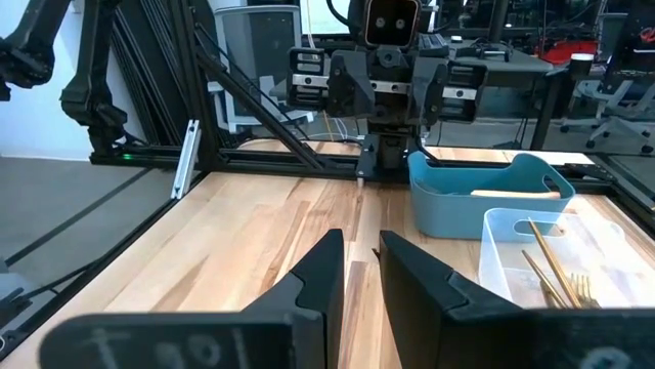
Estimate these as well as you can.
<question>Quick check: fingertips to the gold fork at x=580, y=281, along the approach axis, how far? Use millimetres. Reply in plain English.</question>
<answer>The gold fork at x=580, y=281 lies ahead of the gripper tips, along the gripper axis, by 226mm.</answer>
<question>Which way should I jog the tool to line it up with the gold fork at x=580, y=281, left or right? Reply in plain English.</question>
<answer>In the photo, the gold fork at x=580, y=281 is found to the right of the gripper.</answer>
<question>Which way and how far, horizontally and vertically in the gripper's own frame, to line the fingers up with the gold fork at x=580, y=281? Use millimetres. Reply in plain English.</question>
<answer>To center the gold fork at x=580, y=281 on the tool axis, the gripper moves 279mm right and 187mm down.</answer>
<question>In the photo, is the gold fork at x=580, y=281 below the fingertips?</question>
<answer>Yes.</answer>
